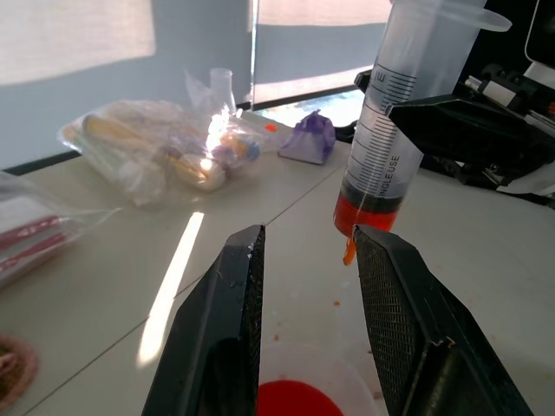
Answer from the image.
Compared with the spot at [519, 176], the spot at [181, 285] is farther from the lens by 9 inches.
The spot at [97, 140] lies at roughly 22 inches from the camera.
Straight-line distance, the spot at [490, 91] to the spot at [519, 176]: 2 inches.
